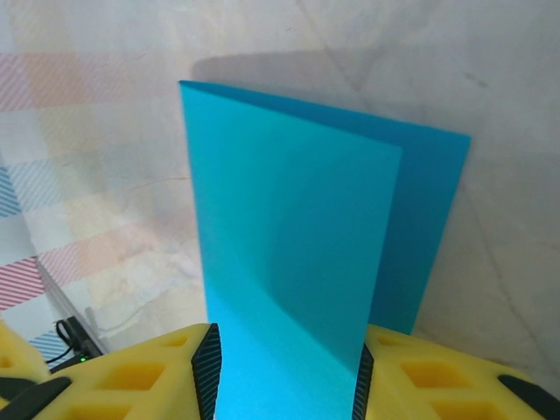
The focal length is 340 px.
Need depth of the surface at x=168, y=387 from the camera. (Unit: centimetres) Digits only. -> 6.0
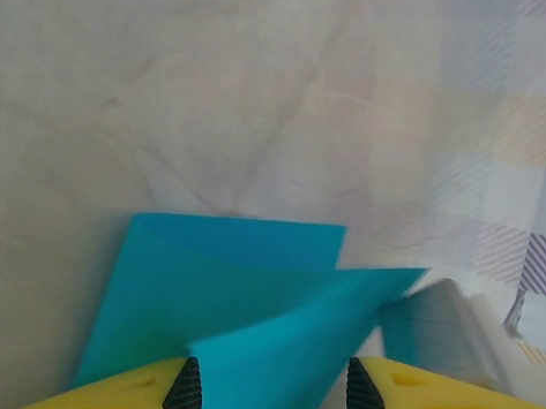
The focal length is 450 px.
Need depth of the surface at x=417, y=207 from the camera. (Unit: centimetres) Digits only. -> 20.7
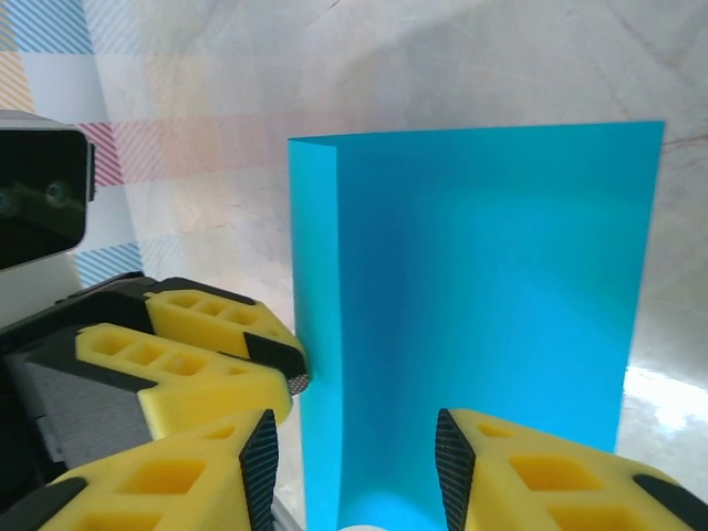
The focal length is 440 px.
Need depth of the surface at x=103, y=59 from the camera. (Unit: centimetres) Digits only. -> 49.7
